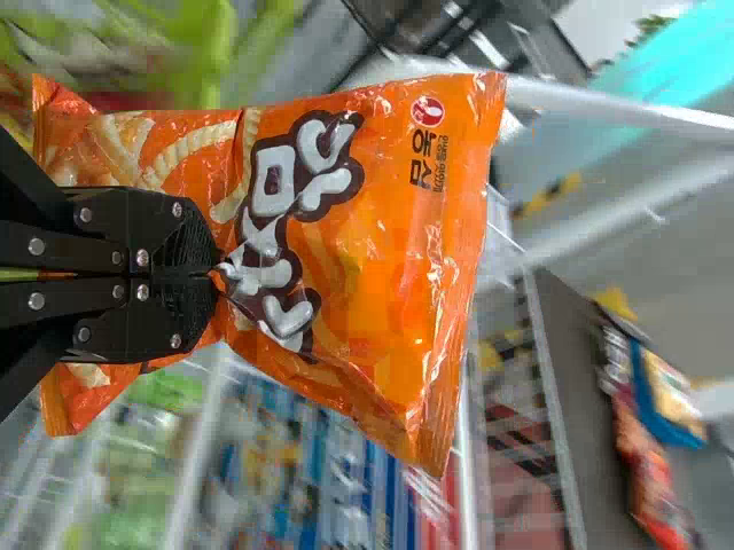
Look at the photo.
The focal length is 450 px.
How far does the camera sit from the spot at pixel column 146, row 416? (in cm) About 70.6 cm.
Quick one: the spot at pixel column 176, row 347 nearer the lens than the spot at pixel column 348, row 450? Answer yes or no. Yes.
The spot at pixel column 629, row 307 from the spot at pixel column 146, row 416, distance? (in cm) About 144.1 cm.
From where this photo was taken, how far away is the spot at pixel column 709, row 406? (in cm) About 197.0 cm.
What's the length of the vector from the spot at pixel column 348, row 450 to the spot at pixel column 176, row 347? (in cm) About 28.7 cm.
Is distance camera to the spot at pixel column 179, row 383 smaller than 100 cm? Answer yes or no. Yes.
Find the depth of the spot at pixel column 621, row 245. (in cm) About 151.6 cm.
